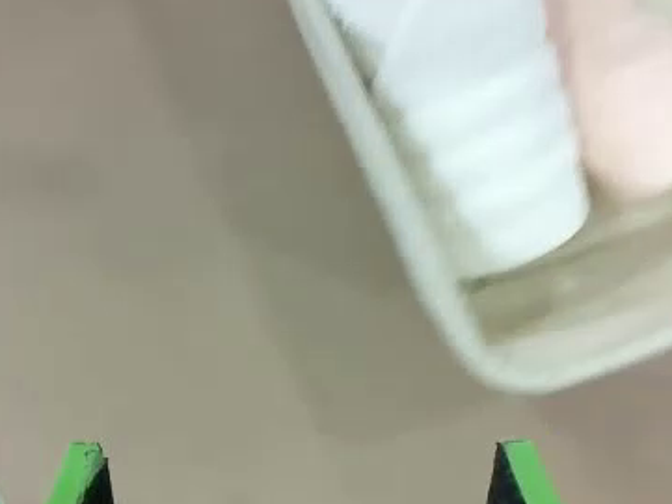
Q1. which one is more distant the surface at [28, 389] or the spot near [626, 80]
A1. The surface at [28, 389].

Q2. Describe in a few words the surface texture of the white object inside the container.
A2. Soft ridges or folds across it

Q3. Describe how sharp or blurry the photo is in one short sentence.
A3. The photo is noticeably blurry, with soft edges throughout.

Q4. If I'm looking through this camera, how far away is the surface at [118, 248]? Give it in inches.
A4. 14.6 inches.

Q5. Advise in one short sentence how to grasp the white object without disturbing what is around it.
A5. Grip it gently from above and lift it straight up so it clears the container's rim and the pinkish item beside it.

